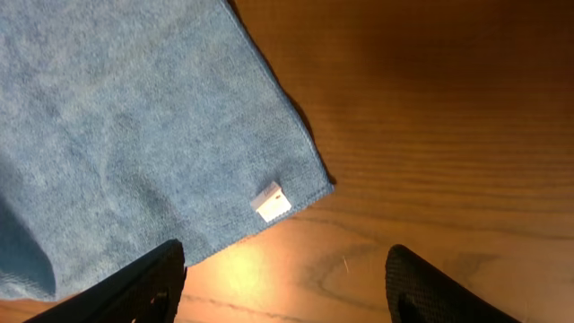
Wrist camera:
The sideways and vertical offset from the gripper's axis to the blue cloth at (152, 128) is 9.3 centimeters to the left and 0.7 centimeters up.
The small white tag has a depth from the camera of 20.2 centimeters.
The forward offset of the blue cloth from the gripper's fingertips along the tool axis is 12.1 centimeters.
